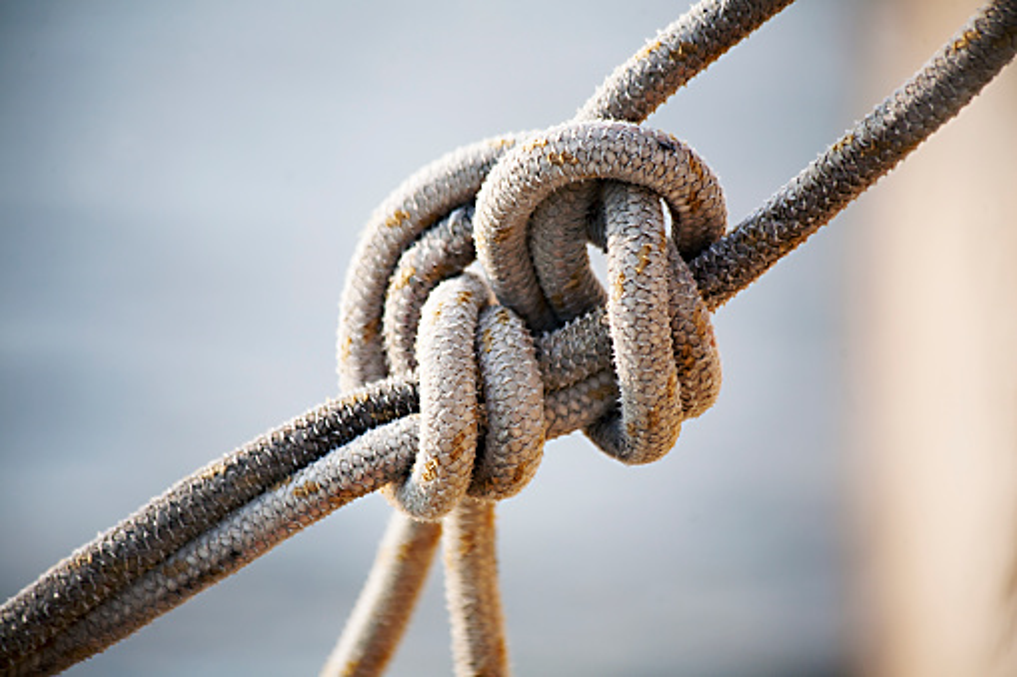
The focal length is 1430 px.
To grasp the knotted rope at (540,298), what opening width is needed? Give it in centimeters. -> 8.5cm.
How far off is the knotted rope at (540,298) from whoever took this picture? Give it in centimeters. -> 28.3cm.
